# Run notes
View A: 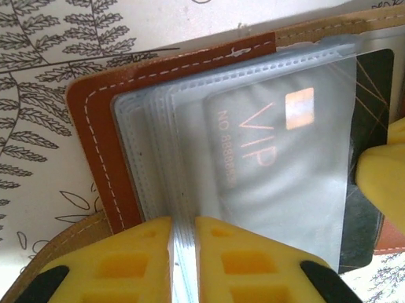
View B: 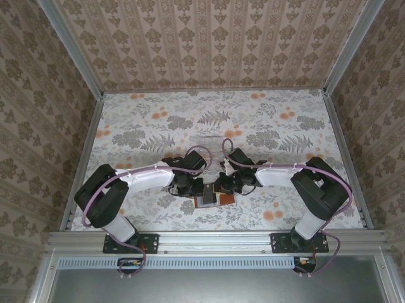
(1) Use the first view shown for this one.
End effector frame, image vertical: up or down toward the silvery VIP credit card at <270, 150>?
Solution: Up.
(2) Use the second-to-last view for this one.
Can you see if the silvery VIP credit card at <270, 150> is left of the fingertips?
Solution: No.
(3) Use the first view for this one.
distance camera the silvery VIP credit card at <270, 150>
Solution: About 89 mm.
